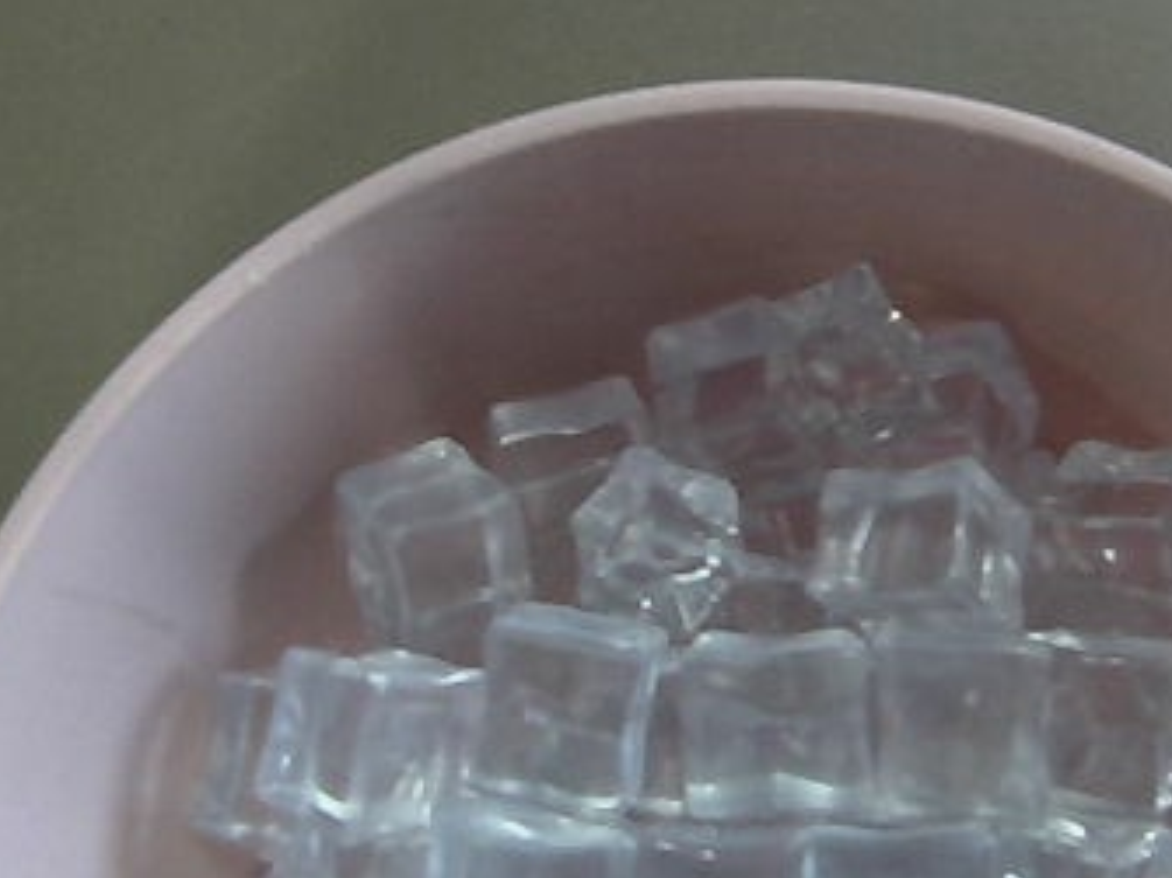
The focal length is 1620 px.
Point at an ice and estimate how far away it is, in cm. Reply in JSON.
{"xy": [435, 526], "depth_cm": 23.3}
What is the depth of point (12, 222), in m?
0.277
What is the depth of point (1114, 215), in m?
0.191
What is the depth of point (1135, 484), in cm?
23.4
